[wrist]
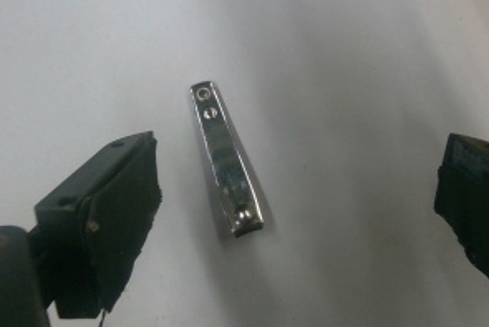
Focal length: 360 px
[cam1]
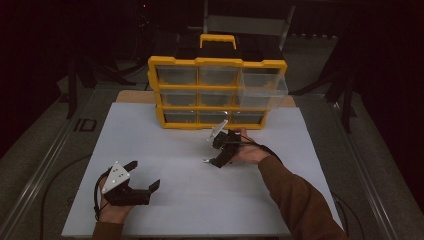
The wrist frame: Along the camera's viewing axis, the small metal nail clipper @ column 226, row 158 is 12.8 cm out.
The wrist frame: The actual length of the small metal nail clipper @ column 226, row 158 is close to 5.7 cm.
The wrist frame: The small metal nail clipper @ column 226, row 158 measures 1.2 cm across.
